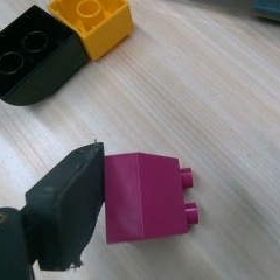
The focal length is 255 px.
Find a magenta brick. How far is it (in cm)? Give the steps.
Location: (144, 194)
Edge pixels: (149, 154), (152, 238)
Size in the image = √((152 - 149)² + (238 - 154)²) = 84 px
Real size ≈ 3.2 cm
Distance from the camera = focal length · real size / size in the image = 255 · 3.2 / 84 = 9.7 cm
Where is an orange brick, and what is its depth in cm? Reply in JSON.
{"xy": [90, 18], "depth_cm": 13.3}
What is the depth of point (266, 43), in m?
0.15
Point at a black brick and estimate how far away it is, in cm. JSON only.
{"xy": [25, 55], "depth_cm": 12.6}
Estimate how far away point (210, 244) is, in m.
0.12
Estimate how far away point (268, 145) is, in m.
0.13
